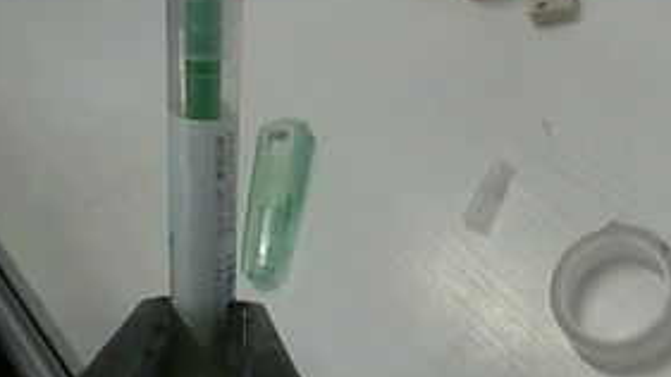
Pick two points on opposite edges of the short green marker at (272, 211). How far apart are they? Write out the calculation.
Physical size ~ 8.8 cm
Edges: (258, 289), (289, 118)
Size in pixels = sqrt((289 - 258)**2 + (289 - 118)**2) = 174 px
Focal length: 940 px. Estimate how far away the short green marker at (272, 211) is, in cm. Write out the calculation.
Depth = focal length * physical size / size in pixels = 940 * 8.8 / 174 = 47.5 cm
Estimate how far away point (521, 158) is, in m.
0.415
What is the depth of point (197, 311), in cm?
14.4
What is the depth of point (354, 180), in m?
0.452
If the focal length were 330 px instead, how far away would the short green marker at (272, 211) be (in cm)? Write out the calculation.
Depth = focal length * physical size / size in pixels = 330 * 8.8 / 174 = 16.7 cm
